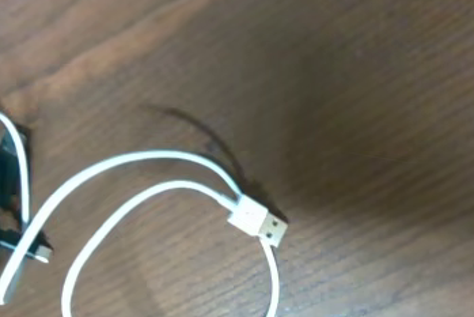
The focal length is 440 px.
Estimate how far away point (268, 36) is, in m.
0.21
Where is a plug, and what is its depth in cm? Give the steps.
Pixel: (253, 219)
Edge pixels: (233, 208), (284, 233)
Size in pixels = √((284 − 233)² + (233 − 208)²) = 57 px
Real size ≈ 2.7 cm
Distance = focal length × real size / size in pixels = 440 × 2.7 / 57 = 20.8 cm
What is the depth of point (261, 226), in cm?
20.4
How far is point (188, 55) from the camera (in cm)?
21.6
